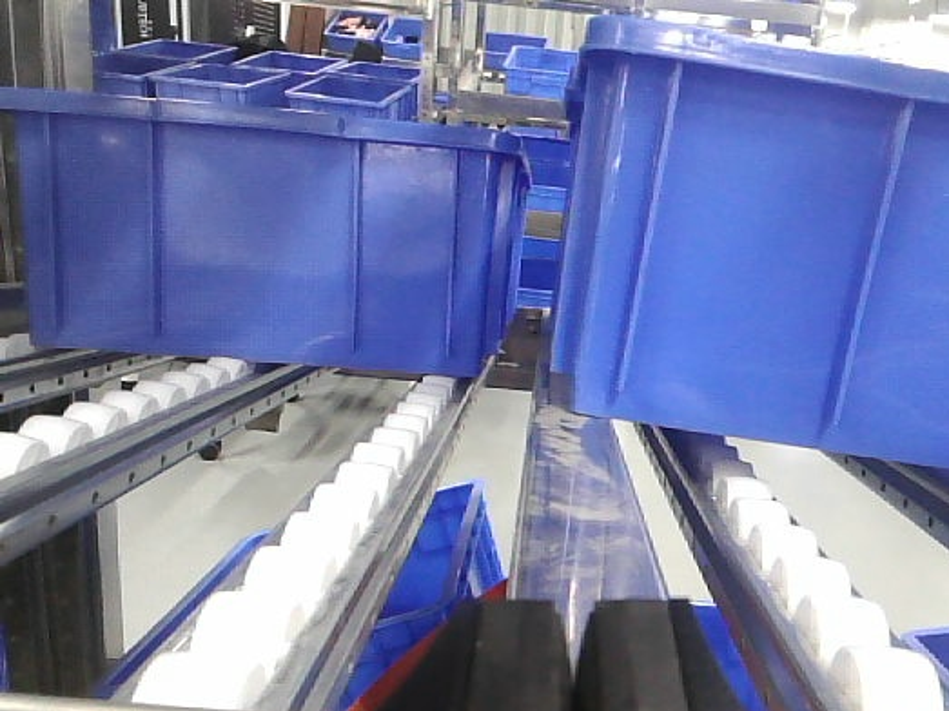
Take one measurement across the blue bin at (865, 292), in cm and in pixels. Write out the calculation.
Physical size ≈ 17.8 cm
Endpoints: (842, 450), (899, 66)
Apparent size = √((899 − 842)² + (450 − 66)²) = 388 px
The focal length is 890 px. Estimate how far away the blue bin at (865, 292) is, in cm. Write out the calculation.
Depth = focal length × physical size ÷ apparent size = 890 × 17.8 ÷ 388 = 40.8 cm
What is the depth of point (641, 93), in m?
0.379
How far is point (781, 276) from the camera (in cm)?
41.7
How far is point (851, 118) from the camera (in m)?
0.390
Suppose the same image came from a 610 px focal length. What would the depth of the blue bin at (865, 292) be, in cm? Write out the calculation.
Depth = focal length × physical size ÷ apparent size = 610 × 17.8 ÷ 388 = 28.0 cm
